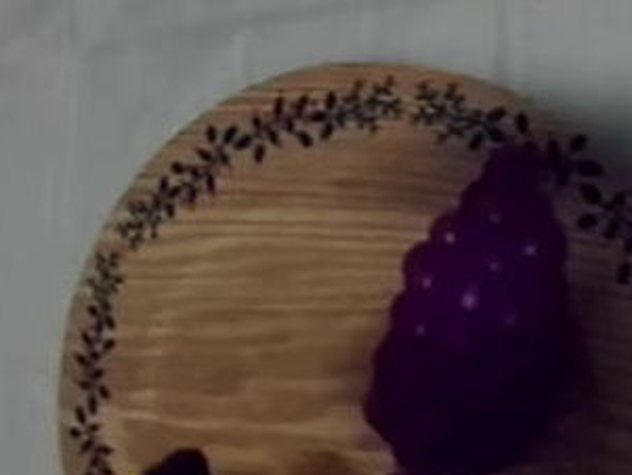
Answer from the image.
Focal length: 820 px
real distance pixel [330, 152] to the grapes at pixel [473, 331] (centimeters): 11.0
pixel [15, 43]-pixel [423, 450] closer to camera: pixel [423, 450]
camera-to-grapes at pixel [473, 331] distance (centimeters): 25.1
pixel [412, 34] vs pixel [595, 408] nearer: pixel [595, 408]
